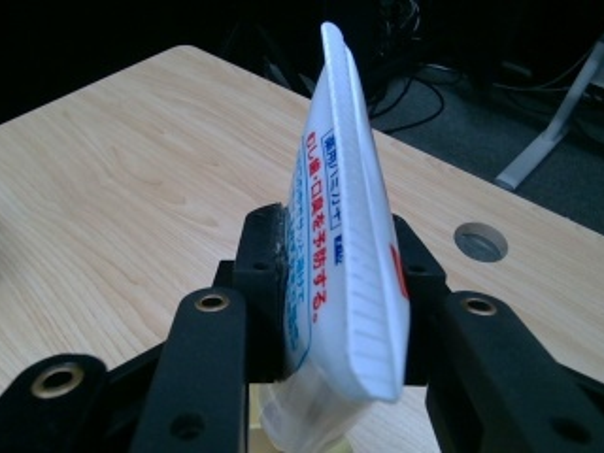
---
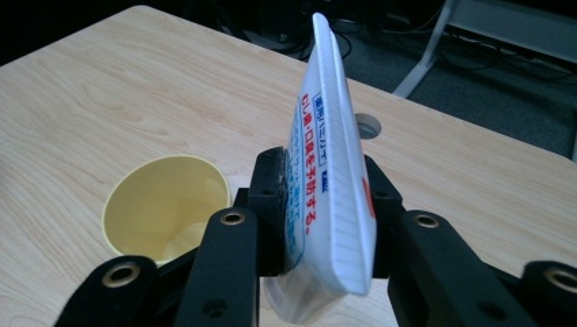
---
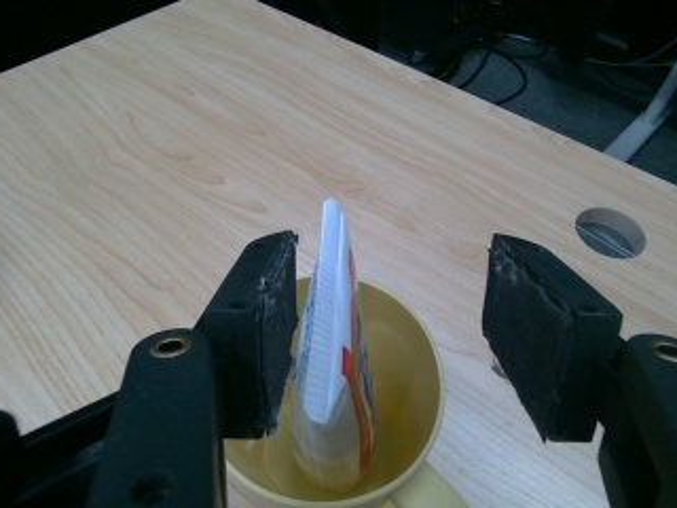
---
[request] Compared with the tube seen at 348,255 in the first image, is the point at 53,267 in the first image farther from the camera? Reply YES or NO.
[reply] YES.
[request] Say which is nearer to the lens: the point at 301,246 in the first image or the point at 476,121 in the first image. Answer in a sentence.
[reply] The point at 301,246 in the first image is closer to the camera.
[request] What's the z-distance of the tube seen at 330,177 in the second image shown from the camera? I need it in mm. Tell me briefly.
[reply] Its depth is about 68 mm.
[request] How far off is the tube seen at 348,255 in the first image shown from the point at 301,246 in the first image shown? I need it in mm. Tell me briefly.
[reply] Somewhere around 16 mm.
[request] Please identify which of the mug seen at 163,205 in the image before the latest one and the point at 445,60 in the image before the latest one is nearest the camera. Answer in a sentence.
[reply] The mug seen at 163,205 in the image before the latest one is closer to the camera.
